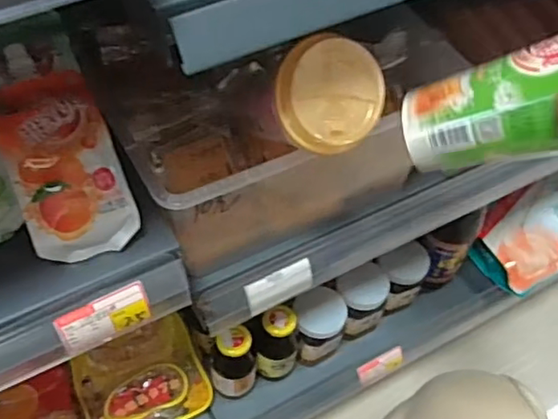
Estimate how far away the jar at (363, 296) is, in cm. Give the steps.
Opposite edges: (363, 264), (363, 335)
True size: about 9.9 cm
Apparent size = 335 - 264 = 71 px
Focal length: about 590 px
Distance = focal length * true size / apparent size = 590 * 9.9 / 71 = 82.3 cm
